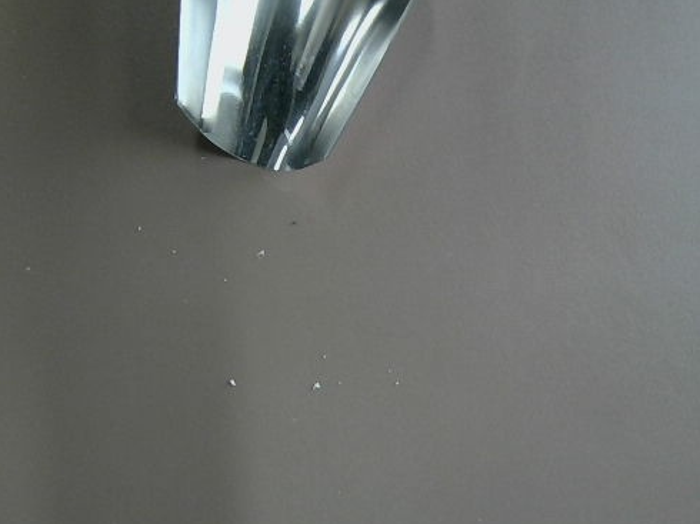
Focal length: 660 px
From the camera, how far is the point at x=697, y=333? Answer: In this image, the depth of the point at x=697, y=333 is roughly 309 millimetres.
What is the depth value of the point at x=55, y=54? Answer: From the viewpoint of this photo, the point at x=55, y=54 is 308 millimetres away.
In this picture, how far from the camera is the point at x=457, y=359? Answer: From the lens, the point at x=457, y=359 is about 311 millimetres away.
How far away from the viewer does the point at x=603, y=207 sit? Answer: In this image, the depth of the point at x=603, y=207 is roughly 307 millimetres.
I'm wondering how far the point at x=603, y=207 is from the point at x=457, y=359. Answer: The vector from the point at x=457, y=359 to the point at x=603, y=207 has a length of 99 millimetres.
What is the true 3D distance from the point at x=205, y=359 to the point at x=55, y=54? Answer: A straight line from the point at x=205, y=359 to the point at x=55, y=54 would be 153 millimetres long.
